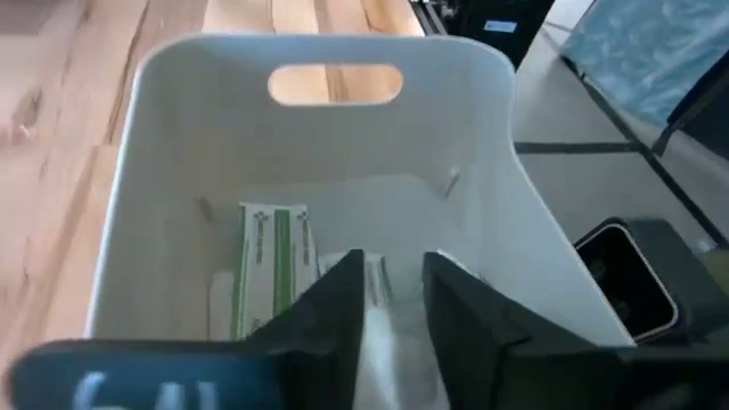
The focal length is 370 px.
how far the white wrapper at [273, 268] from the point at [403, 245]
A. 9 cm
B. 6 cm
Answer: B.
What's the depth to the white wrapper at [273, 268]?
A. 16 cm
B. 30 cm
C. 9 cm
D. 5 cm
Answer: A.
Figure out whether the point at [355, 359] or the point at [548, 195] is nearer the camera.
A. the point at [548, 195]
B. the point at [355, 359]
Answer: B.
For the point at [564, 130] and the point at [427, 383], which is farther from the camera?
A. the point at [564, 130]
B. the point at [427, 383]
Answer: A.
